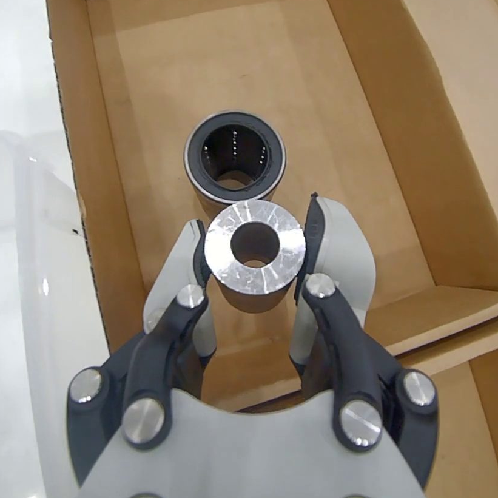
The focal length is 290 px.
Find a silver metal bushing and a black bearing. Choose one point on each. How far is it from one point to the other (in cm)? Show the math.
Silver metal bushing: pixel (283, 252), depth ~ 10.8 cm
Black bearing: pixel (237, 190), depth ~ 14.0 cm
Offset across the image ~ 3.3 cm
Depth offset = 14.0 - 10.8 = 3.2 cm
Total distance = sqrt(offset across the image**2 + depth offset**2) = sqrt(3.3**2 + 3.2**2) = 4.6 cm
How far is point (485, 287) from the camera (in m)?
0.169
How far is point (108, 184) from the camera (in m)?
0.179
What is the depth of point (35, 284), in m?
0.105
